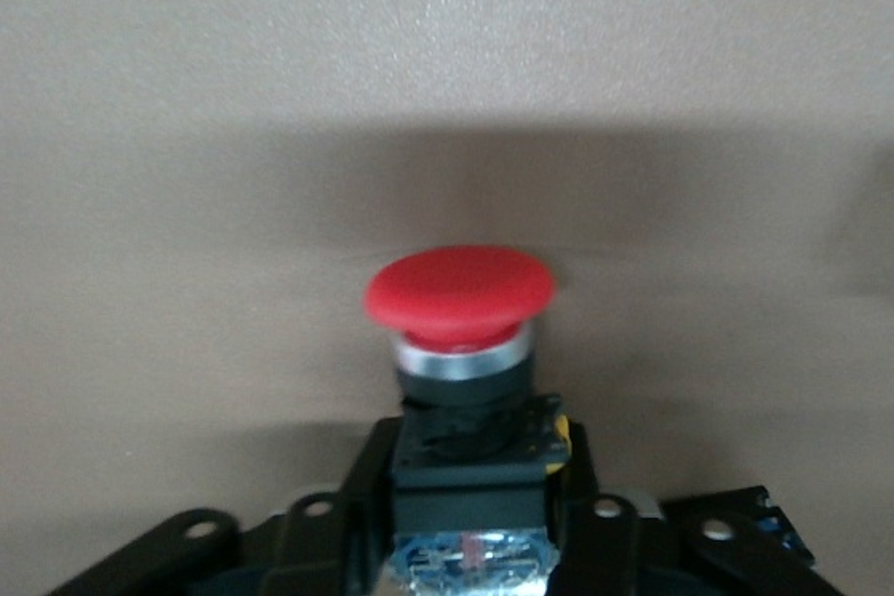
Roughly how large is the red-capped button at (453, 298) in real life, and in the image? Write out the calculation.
Real size ≈ 3.8 cm
Edges: (365, 298), (550, 298)
Apparent size = 550 − 365 = 185 px
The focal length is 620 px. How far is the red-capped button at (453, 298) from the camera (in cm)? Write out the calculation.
Depth = focal length × real size ÷ apparent size = 620 × 3.8 ÷ 185 = 12.7 cm
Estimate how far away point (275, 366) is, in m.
0.15
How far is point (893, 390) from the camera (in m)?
0.16
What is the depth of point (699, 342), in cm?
15.3
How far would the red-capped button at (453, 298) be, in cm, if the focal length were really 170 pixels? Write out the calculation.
Depth = focal length × real size ÷ apparent size = 170 × 3.8 ÷ 185 = 3.5 cm
